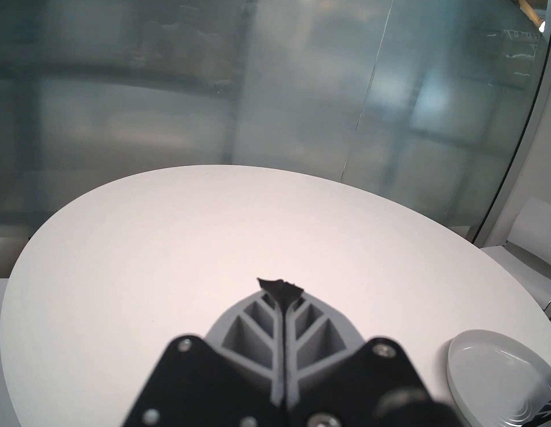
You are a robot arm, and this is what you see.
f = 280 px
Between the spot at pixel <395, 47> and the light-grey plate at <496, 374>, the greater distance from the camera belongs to the spot at pixel <395, 47>.
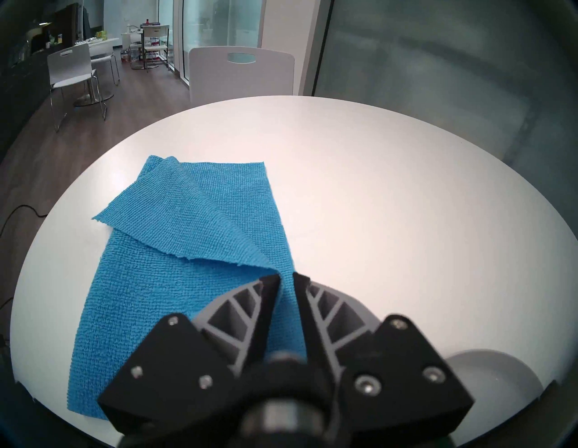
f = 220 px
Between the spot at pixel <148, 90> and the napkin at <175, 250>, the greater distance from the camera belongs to the spot at pixel <148, 90>.
